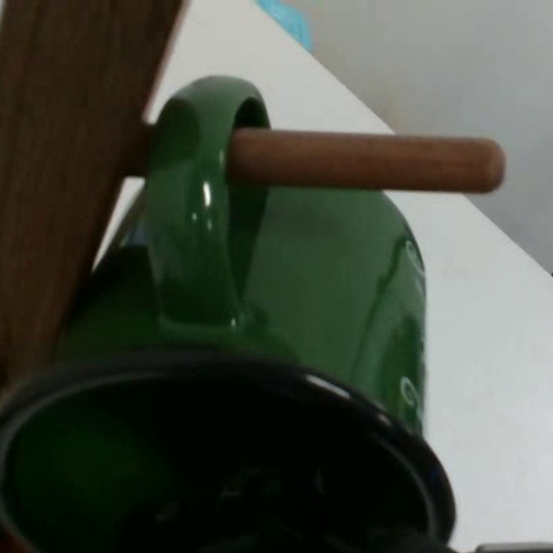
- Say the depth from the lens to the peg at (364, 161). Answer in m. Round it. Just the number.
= 0.14
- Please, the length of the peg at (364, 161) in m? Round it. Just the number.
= 0.05
